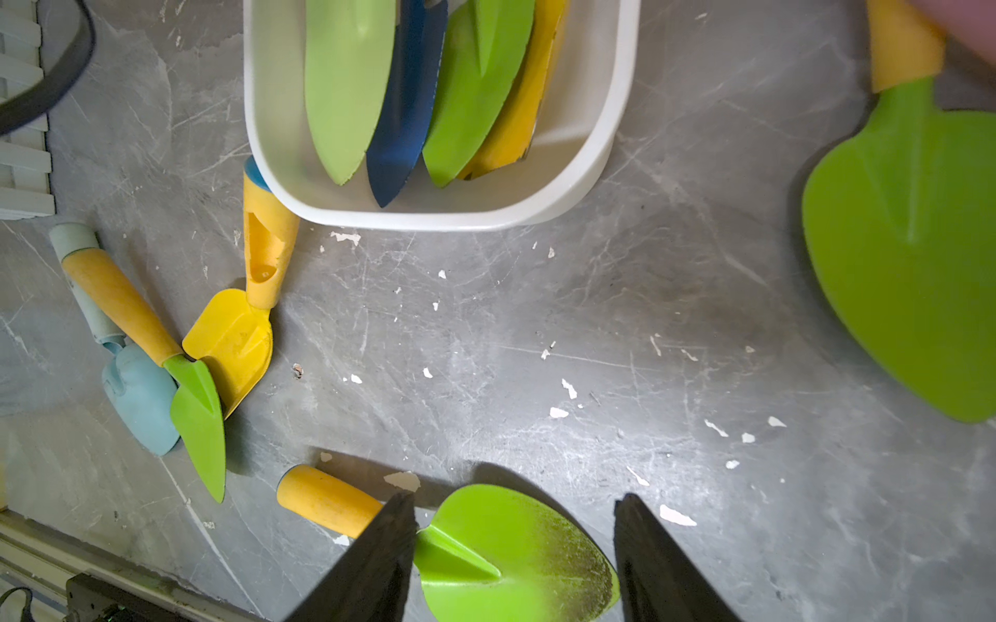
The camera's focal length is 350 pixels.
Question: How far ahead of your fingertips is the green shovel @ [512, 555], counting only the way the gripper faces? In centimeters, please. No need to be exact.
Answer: 5 centimeters

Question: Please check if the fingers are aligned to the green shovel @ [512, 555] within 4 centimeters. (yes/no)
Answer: no

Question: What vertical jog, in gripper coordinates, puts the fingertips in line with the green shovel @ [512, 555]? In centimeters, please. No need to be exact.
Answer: 9 centimeters down

